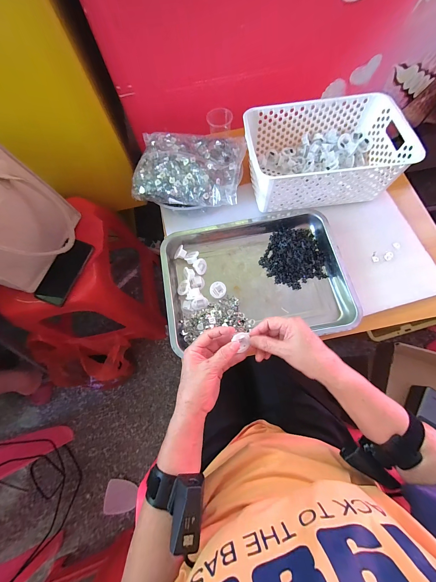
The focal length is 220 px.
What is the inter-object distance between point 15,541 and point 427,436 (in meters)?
1.451

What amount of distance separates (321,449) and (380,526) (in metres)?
0.158

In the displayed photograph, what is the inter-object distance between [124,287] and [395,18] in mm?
1244

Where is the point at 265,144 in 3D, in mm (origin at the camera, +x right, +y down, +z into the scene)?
(122, -376, 569)

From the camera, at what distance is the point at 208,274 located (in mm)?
497

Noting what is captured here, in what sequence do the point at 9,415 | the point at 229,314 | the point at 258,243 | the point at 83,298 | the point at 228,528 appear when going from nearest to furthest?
the point at 228,528, the point at 229,314, the point at 258,243, the point at 83,298, the point at 9,415

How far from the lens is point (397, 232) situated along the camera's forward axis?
0.499m

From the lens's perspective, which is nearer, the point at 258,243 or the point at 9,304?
the point at 258,243

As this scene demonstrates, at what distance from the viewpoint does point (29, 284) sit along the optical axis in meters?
0.571

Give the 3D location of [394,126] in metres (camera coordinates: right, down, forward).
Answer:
(0.378, -0.351, 0.475)

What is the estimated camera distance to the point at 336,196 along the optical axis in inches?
19.68

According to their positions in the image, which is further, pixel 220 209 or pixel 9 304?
pixel 9 304

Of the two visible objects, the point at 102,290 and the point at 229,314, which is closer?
the point at 229,314

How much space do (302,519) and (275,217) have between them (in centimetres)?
52.5

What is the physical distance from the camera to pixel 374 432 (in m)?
0.320

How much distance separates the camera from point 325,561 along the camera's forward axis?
18.8 cm

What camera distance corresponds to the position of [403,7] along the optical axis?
0.471m

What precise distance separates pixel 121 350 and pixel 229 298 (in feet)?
1.962

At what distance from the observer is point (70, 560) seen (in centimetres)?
78.4

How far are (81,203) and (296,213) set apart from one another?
2.040 ft

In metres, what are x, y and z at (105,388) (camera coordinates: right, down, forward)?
(-0.512, 0.440, 1.006)

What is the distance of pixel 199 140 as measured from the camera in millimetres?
502

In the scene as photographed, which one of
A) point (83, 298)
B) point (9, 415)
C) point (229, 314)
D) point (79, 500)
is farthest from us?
point (9, 415)
